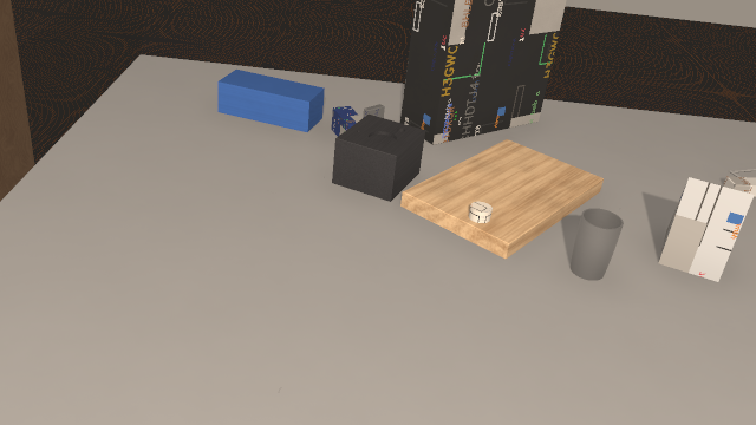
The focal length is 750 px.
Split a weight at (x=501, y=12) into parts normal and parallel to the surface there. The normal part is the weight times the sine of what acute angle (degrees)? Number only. 0
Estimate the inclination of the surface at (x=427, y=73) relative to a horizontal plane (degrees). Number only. 90
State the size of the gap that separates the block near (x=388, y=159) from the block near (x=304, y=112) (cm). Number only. 8.1
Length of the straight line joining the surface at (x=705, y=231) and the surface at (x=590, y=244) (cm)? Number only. 11.2
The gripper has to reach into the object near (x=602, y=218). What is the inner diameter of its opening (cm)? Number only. 3.3
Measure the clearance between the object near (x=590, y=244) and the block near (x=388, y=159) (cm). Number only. 18.2
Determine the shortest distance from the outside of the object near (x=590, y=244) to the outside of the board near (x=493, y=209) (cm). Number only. 4.4
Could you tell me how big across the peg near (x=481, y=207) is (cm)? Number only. 2.0
